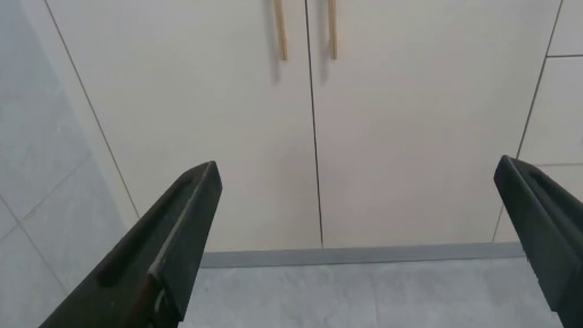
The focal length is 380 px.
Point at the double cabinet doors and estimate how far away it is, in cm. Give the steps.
Position in the image: (197, 92)
Edge pixels: (96, 115), (527, 115)
Size in pixels = 527 - 96 = 431 px
True size ≈ 82.3 cm
Depth = focal length * true size / size in pixels = 380 * 82.3 / 431 = 72.6 cm
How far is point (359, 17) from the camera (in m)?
0.612
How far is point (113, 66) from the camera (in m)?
0.639
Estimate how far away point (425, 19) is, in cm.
61.8
